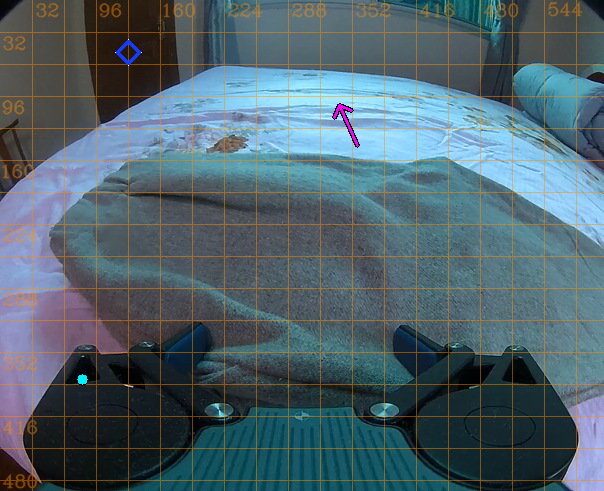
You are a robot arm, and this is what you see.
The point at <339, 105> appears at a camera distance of 47.6 centimeters.
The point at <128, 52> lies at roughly 120.5 centimeters from the camera.
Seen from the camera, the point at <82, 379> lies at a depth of 6.6 centimeters.
